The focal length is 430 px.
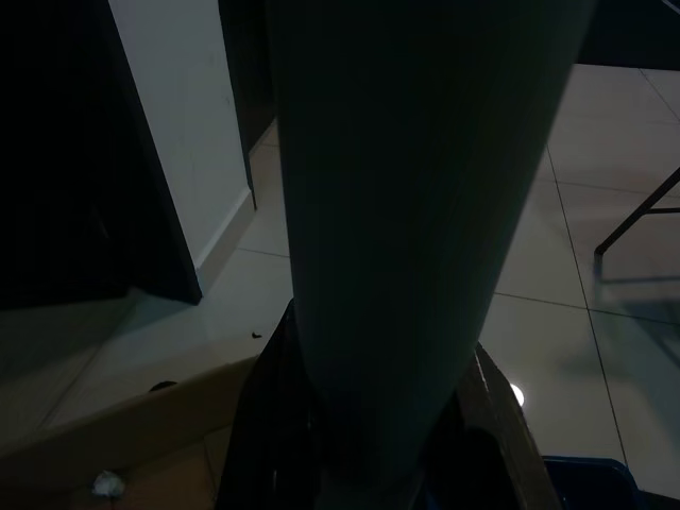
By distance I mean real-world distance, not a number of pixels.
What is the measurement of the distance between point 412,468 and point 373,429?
1.4 cm

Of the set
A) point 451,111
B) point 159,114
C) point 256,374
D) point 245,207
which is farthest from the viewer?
point 245,207

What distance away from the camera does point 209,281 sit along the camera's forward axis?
104.7 centimetres

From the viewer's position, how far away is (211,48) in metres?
0.897

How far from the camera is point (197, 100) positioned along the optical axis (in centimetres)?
87.9

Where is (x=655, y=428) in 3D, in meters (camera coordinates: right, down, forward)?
(0.609, 0.340, 0.829)

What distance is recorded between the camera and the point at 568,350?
3.106 feet

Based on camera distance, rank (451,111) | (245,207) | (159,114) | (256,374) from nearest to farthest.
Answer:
(451,111)
(256,374)
(159,114)
(245,207)

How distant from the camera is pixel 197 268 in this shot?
38.41 inches

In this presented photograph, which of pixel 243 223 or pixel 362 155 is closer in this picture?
pixel 362 155

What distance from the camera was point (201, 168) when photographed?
3.067 ft

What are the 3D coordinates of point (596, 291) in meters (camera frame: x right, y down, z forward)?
(0.639, 0.096, 1.072)

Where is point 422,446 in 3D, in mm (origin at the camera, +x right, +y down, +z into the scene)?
(13, 32, 70)

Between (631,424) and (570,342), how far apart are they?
192 mm

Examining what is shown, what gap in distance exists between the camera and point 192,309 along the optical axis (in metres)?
1.008

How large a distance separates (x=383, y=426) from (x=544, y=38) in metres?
0.055

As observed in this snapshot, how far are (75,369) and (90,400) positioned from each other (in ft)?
0.279

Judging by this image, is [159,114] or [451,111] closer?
[451,111]

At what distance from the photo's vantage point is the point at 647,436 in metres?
0.820

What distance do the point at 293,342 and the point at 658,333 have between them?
118.3 cm

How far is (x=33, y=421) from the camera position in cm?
81.7

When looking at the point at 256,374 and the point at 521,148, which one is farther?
the point at 256,374

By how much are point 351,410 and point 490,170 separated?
0.129 ft
